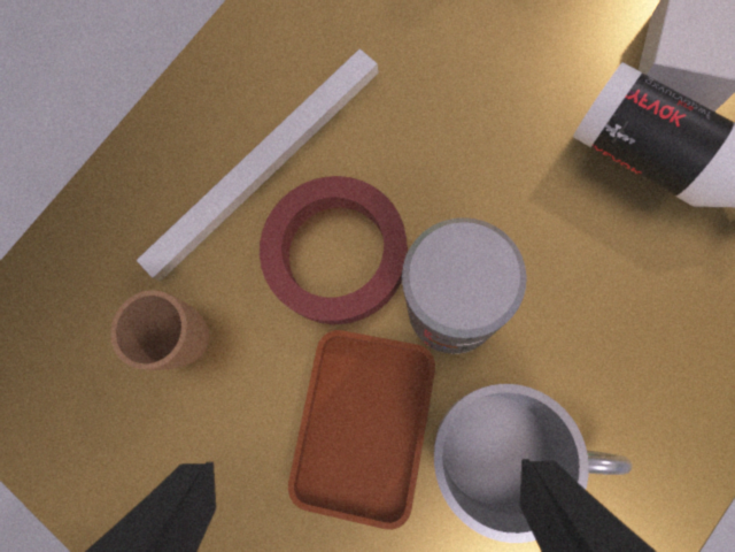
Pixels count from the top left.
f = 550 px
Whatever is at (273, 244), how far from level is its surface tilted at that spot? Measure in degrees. 0°
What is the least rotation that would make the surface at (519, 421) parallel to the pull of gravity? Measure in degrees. 90°
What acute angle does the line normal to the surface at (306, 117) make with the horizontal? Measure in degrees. 90°
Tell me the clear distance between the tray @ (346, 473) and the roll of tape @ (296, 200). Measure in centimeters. 0.6 cm
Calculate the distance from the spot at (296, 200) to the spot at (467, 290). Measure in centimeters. 17.6 cm
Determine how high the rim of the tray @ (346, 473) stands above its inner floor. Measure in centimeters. 1.1 cm
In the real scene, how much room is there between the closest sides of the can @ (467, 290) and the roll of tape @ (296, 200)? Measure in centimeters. 1.0 cm
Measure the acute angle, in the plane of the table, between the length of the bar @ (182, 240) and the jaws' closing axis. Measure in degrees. 44°
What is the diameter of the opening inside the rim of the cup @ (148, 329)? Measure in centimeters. 4.6 cm
